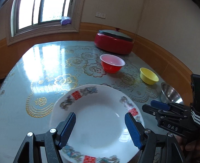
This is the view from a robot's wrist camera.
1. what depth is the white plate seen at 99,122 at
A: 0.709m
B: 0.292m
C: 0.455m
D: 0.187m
D
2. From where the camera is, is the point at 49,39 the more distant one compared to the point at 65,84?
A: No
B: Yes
B
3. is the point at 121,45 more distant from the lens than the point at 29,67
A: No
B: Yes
B
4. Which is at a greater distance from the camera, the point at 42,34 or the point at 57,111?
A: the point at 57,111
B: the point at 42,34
B
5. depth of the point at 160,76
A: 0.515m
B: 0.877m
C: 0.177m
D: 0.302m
A
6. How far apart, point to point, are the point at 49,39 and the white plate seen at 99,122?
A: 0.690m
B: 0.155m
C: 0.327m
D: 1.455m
D
